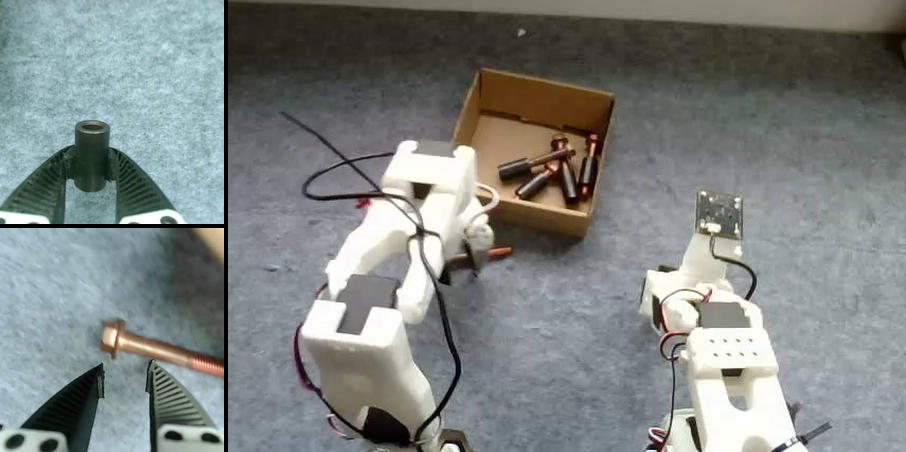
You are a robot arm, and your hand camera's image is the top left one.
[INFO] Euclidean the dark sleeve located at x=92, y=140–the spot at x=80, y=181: 27 mm
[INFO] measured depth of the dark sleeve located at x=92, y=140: 107 mm
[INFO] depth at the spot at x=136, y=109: 146 mm
